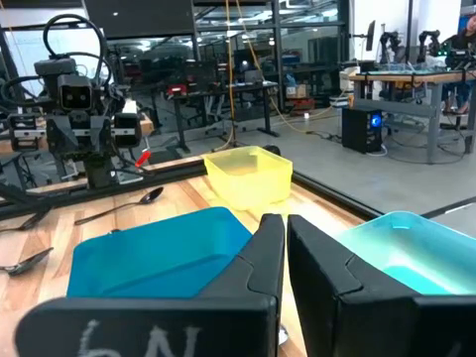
For the TCP to reach the blue tray at (438,261), what translation is needed in the TCP frame?
[1] right 0.18 m, up 0.15 m and forward 0.20 m [2] left 0.18 m, up 0.15 m and forward 0.20 m [3] right 0.18 m, down 0.15 m and forward 0.20 m [4] left 0.18 m, down 0.15 m and forward 0.20 m

[3]

